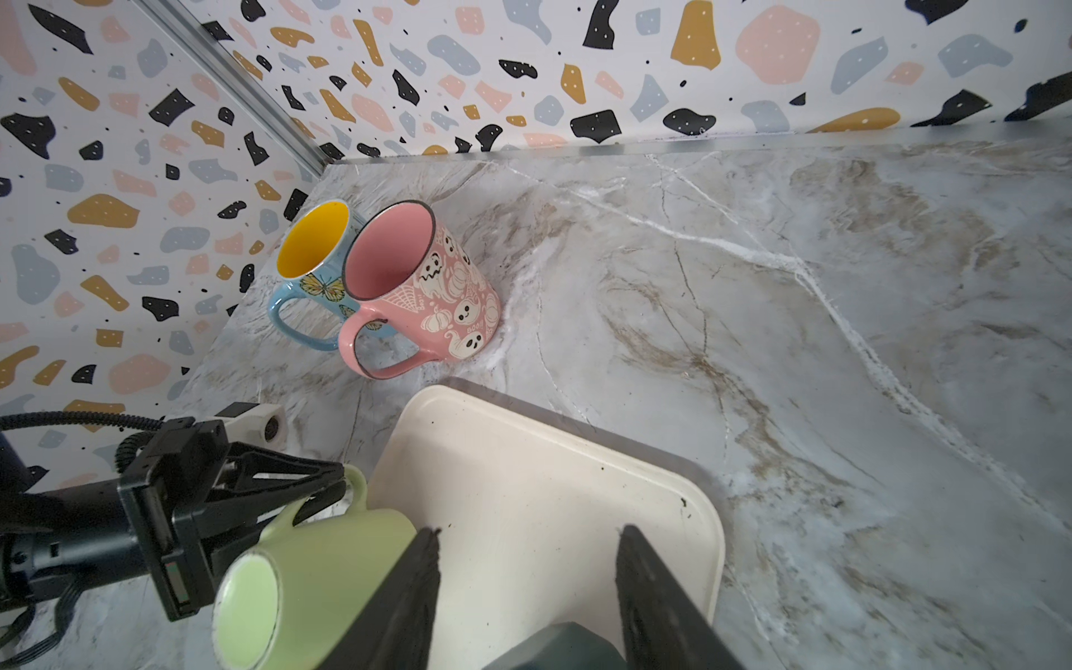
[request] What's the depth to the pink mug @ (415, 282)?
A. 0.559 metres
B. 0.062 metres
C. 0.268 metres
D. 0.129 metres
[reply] C
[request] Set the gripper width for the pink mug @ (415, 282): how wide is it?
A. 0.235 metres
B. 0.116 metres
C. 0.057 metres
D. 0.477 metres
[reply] B
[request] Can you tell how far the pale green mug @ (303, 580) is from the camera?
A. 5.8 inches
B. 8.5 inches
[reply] B
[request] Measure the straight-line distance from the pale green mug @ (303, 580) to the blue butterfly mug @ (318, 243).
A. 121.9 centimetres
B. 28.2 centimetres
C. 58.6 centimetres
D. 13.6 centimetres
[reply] B
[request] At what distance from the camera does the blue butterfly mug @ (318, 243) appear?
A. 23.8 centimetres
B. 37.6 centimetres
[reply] B
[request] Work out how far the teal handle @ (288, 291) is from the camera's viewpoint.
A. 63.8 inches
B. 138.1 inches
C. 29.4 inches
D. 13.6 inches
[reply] D
